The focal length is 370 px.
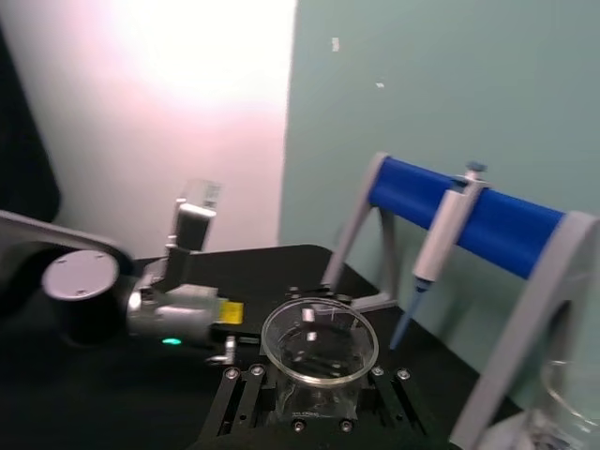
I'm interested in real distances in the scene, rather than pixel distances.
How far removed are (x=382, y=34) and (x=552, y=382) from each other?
0.593 m

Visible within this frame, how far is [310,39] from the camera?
0.900 m

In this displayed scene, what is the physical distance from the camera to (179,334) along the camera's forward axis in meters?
0.344

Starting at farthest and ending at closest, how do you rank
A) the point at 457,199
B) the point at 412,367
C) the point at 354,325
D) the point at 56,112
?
the point at 56,112, the point at 412,367, the point at 457,199, the point at 354,325

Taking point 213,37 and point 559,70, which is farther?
point 213,37

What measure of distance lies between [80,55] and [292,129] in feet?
1.747

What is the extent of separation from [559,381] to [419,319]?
0.258 meters

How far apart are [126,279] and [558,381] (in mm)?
439

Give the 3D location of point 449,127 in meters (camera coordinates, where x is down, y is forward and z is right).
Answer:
(-0.144, 0.540, 0.223)

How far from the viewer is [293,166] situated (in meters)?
1.039

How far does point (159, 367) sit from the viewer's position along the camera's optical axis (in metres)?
0.462

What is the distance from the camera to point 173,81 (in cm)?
91.4

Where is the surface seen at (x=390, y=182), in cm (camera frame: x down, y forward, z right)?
(-6.0, 51.4, 12.9)

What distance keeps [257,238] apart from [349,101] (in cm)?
55.0

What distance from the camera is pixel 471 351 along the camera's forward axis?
52.9 cm

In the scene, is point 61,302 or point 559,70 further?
point 559,70

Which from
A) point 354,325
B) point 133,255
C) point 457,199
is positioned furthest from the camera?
point 133,255

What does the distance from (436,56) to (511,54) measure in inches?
4.98

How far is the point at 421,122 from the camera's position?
589 mm

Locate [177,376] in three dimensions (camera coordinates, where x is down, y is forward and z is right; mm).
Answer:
(186, 452, -148)

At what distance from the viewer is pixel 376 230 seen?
722 millimetres

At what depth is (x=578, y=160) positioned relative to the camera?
15.31 inches
